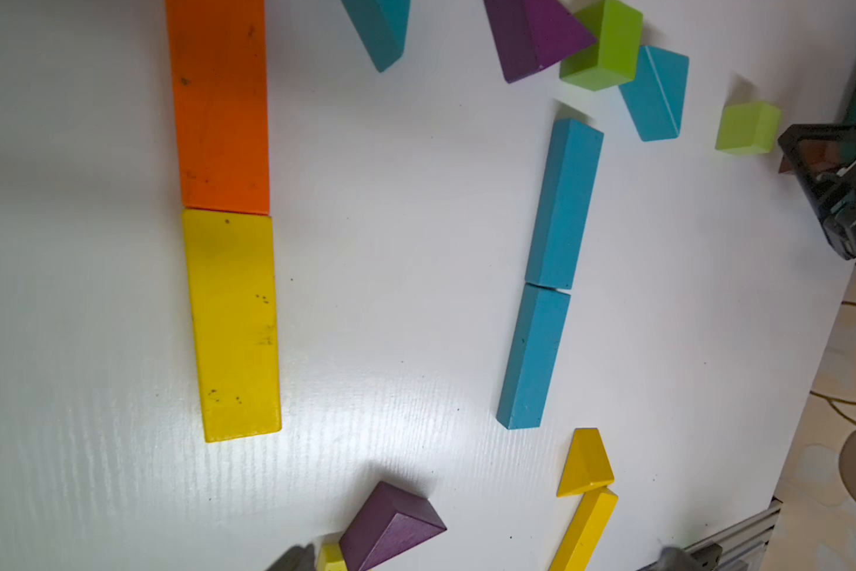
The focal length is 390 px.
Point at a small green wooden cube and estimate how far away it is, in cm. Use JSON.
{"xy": [748, 129], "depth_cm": 29.8}
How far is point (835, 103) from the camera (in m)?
0.401
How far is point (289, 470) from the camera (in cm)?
20.6
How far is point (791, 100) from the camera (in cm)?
35.8
